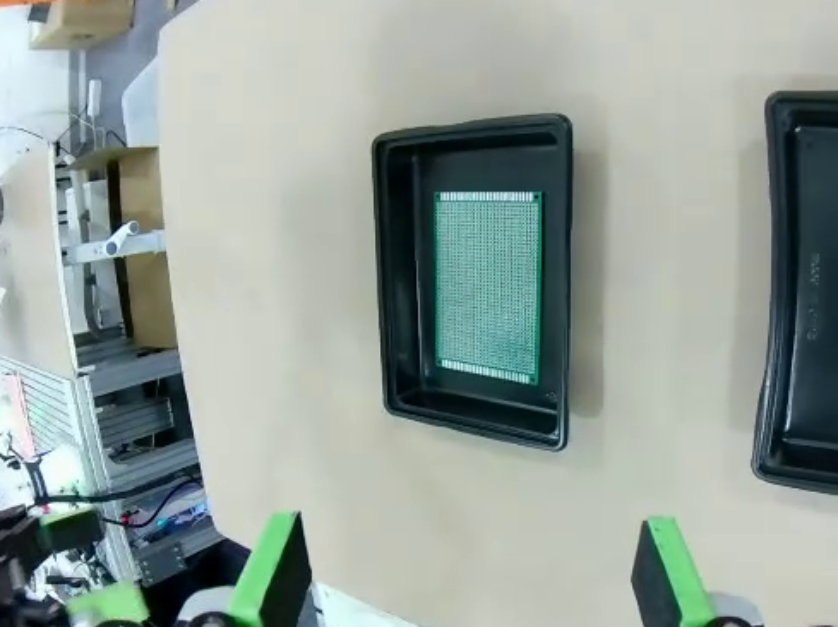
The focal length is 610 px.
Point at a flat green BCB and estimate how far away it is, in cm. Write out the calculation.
Pixel: (490, 286)
Endpoints: (488, 192), (488, 376)
Span in the image = 376 - 192 = 184 px
Physical span ≈ 11.9 cm
Distance from the camera = focal length · physical span / span in the image = 610 · 11.9 / 184 = 39.5 cm
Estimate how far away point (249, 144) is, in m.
0.499
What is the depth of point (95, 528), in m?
0.315
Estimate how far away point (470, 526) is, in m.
0.445
